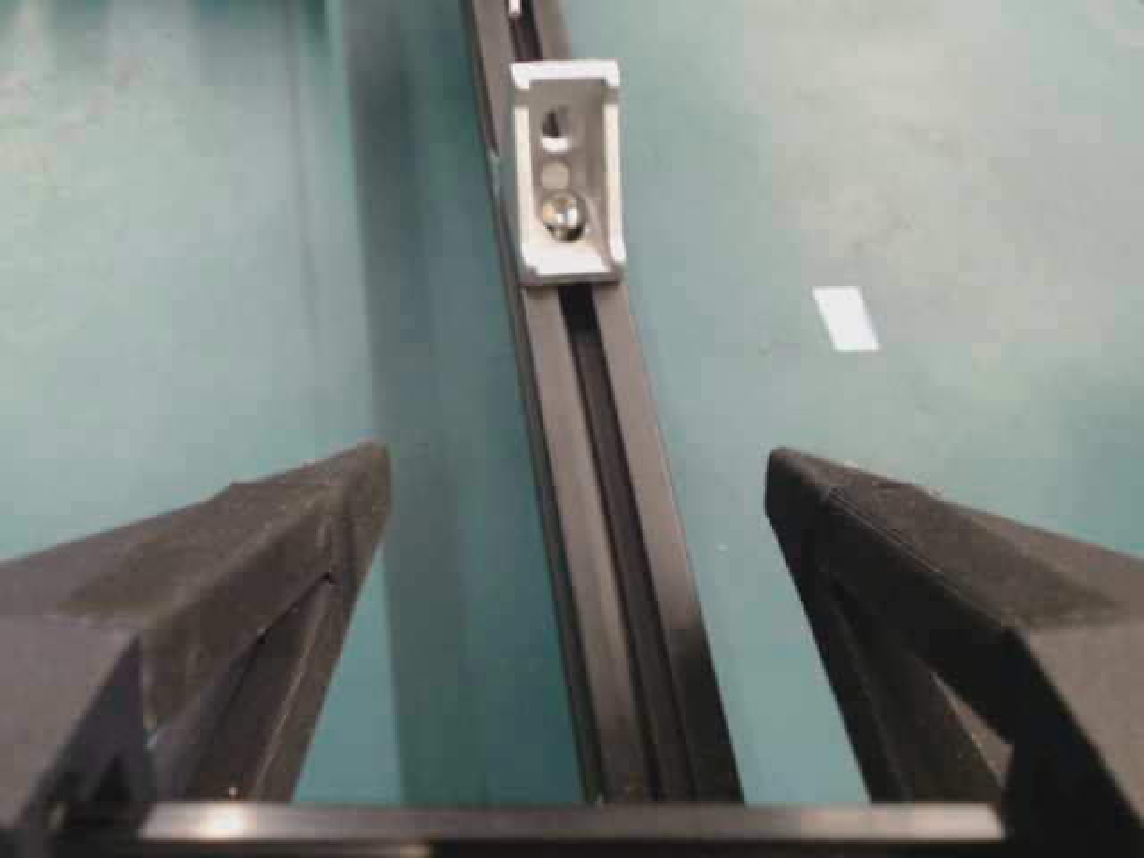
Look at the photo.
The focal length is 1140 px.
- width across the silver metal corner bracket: 2 centimetres
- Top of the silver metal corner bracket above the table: 6 centimetres
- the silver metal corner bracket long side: 4 centimetres
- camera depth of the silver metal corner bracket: 21 centimetres
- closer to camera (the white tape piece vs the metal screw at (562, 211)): the metal screw
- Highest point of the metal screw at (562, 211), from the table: 4 centimetres
